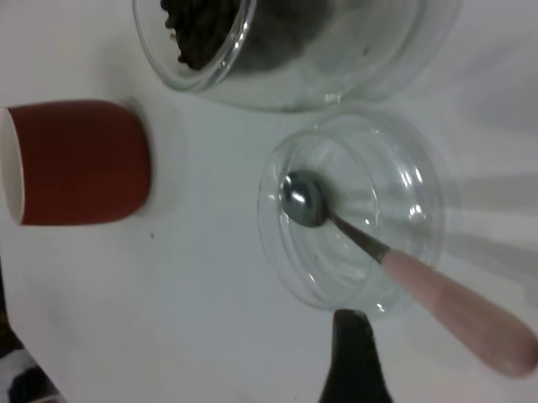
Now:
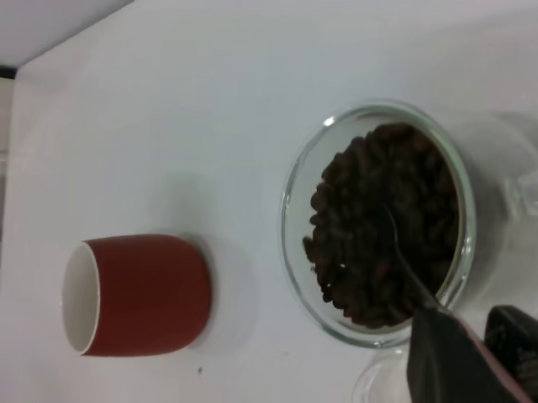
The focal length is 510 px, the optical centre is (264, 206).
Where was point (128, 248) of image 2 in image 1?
[50, 110]
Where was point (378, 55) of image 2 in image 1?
out of view
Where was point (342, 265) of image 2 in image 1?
[185, 21]
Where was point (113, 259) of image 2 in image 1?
[32, 119]
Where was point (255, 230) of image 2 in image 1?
hidden
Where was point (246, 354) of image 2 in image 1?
[184, 205]
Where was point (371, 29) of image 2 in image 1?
out of view
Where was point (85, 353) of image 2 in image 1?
[21, 218]
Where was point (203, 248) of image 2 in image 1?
[138, 111]
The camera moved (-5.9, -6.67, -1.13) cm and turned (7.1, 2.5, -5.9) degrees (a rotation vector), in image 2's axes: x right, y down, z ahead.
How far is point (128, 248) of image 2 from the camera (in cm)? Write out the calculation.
Match in image 1: (50, 110)
Lens distortion: small
Without the rotation = (50, 110) rotated by (-7.1, -2.5, 5.9) degrees = (35, 150)
Disparity in y = 150 − 248 = -98 px
Pixels from centre = 150 − 206 = -56 px
Depth = (focal length × move down − pixels from centre × move ahead) ÷ disparity = (510 × (-6.67) − (-56) × (-1.13)) ÷ (-98) = (-3401.7 − 63.28) ÷ (-98) = -3464.98 ÷ (-98) = 35.4 cm
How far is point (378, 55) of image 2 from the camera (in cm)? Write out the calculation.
Match in image 1: out of view, so can't triangulate
Depth ≈ 27.7 cm
